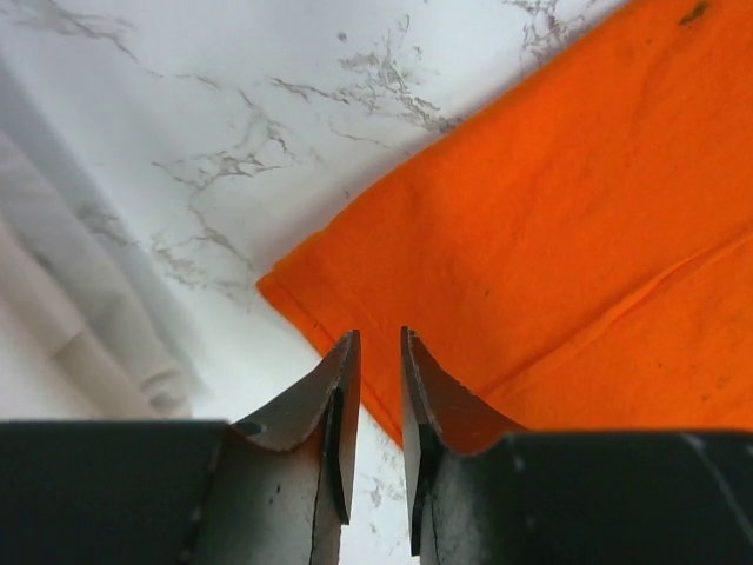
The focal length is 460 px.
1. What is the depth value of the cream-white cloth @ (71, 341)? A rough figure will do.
14 centimeters
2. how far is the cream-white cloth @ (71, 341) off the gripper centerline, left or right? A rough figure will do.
left by 10 centimeters
